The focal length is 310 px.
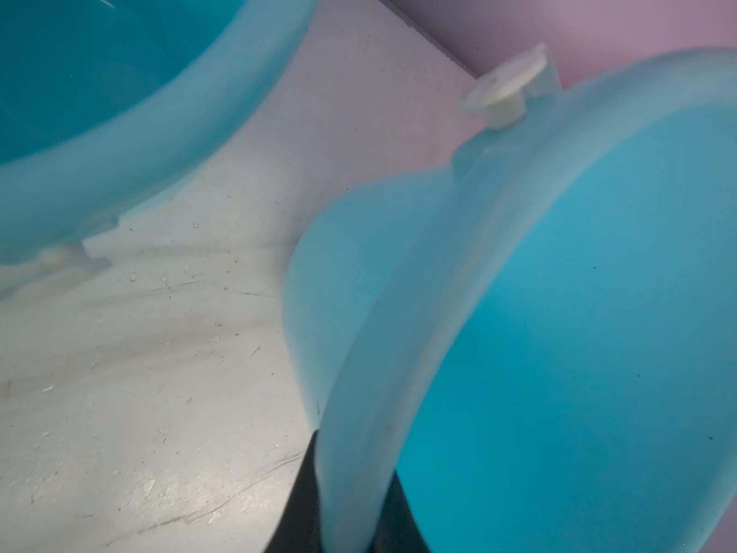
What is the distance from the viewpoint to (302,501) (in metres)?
0.065

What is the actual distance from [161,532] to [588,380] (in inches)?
11.78

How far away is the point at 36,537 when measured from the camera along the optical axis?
189 millimetres

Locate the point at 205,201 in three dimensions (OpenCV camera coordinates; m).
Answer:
(-0.121, -0.052, 0.223)

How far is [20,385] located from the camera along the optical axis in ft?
0.594

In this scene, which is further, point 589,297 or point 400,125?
point 400,125

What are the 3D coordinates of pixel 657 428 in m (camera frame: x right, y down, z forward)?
(0.129, 0.064, 0.146)

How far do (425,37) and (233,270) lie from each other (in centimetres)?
27.6

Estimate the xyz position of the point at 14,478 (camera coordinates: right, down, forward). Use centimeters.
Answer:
(-22.1, 11.8, 18.2)

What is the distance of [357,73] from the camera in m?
0.274

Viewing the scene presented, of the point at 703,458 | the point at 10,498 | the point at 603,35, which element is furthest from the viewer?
the point at 603,35

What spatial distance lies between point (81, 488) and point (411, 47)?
0.424 metres

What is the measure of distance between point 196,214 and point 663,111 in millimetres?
243

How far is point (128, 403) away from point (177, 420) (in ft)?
0.113

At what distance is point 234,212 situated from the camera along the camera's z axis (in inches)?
9.15

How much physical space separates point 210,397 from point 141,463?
5.9 centimetres

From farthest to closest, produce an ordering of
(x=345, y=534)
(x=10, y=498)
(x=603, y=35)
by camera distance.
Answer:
(x=603, y=35)
(x=10, y=498)
(x=345, y=534)

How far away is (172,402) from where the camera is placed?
22.0 centimetres

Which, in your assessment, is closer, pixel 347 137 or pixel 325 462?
pixel 325 462

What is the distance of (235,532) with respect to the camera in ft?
0.807

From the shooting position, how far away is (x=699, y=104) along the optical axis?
7.0 cm

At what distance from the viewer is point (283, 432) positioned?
0.259 metres

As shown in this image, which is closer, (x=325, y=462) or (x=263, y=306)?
(x=325, y=462)
